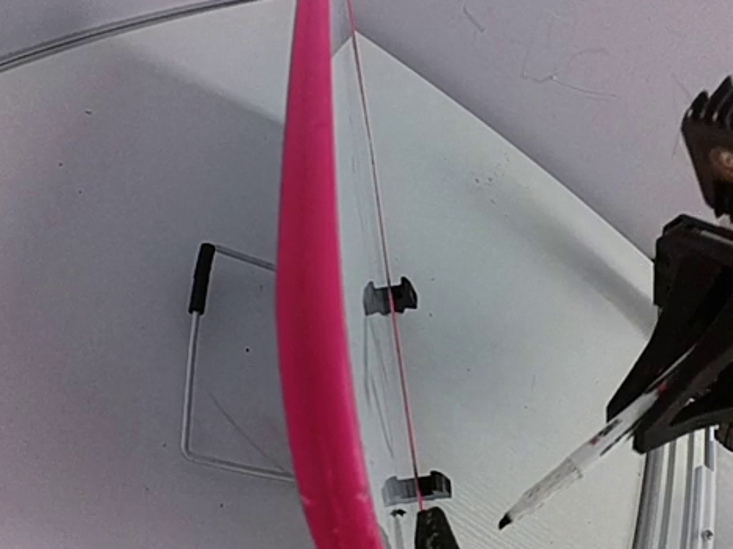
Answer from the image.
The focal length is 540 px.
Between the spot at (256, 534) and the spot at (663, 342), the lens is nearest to the spot at (663, 342).
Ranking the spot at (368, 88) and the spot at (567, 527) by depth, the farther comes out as the spot at (368, 88).
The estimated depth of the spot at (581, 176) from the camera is 29.8 inches.
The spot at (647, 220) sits 29.0 inches from the camera.
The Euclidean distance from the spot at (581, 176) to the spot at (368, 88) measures 13.9 inches.
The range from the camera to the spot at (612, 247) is 27.3 inches.
